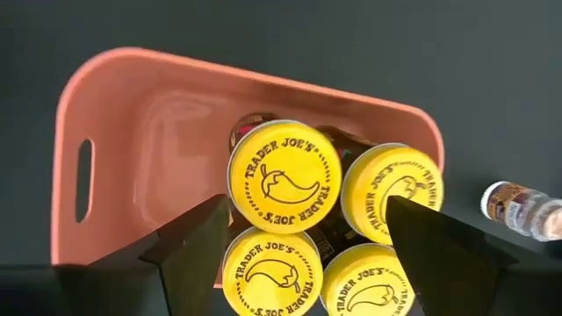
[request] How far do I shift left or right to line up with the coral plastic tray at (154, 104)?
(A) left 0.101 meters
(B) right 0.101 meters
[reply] A
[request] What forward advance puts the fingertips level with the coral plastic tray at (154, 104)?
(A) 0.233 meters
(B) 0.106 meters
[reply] B
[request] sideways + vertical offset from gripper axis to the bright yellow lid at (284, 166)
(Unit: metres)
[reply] left 0.010 meters, up 0.011 meters
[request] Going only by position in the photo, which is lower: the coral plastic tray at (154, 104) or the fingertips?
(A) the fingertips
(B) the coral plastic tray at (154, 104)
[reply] A
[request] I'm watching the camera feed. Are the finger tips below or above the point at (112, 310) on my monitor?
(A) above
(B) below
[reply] A
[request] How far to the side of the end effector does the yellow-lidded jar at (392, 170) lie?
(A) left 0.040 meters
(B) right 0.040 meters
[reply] B
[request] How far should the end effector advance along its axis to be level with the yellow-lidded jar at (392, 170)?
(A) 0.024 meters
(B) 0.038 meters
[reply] A
